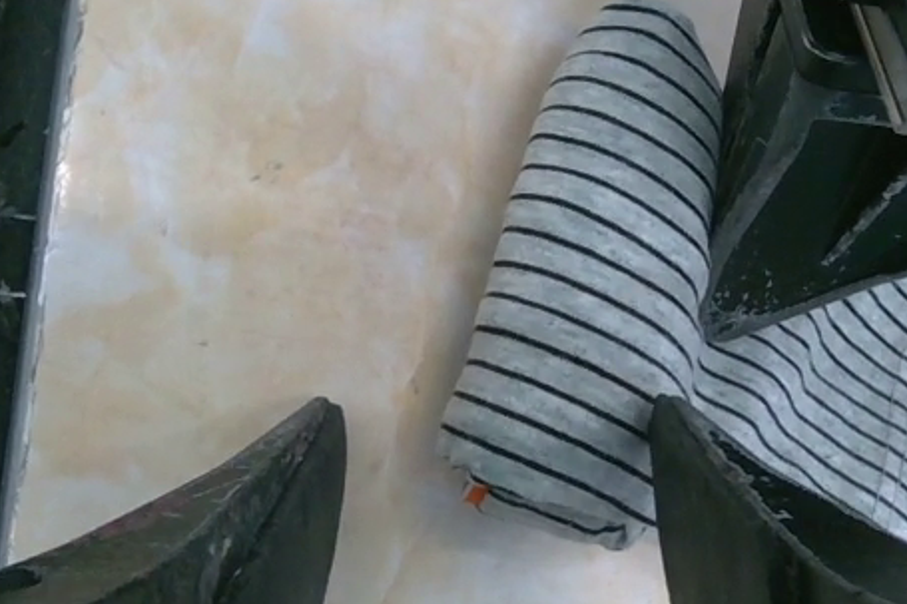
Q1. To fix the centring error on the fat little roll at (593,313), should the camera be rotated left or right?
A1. right

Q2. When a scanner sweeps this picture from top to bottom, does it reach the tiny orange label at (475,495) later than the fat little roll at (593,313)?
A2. yes

